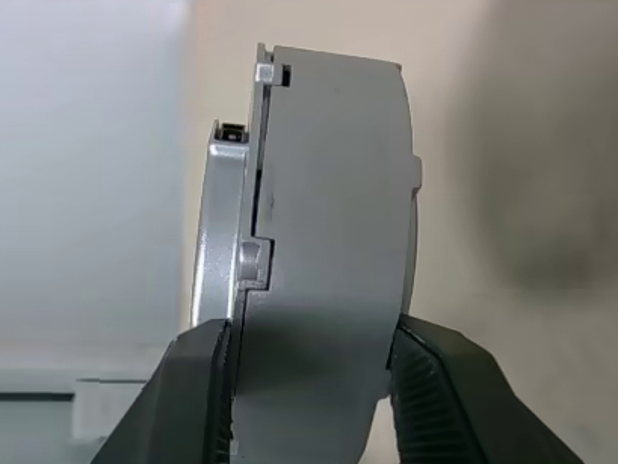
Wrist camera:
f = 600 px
camera depth of the spot at column 330, row 312 ... 9.1 cm.
direct distance the spot at column 330, row 312–the spot at column 256, row 392 ... 1.9 cm.
distance from the spot at column 358, row 401 to the spot at column 145, row 455 ... 4.5 cm.
the spot at column 305, row 404 depth from viewpoint ... 9.7 cm.
3D dist the spot at column 173, row 9 to the spot at column 366, row 180 ... 81.6 cm.
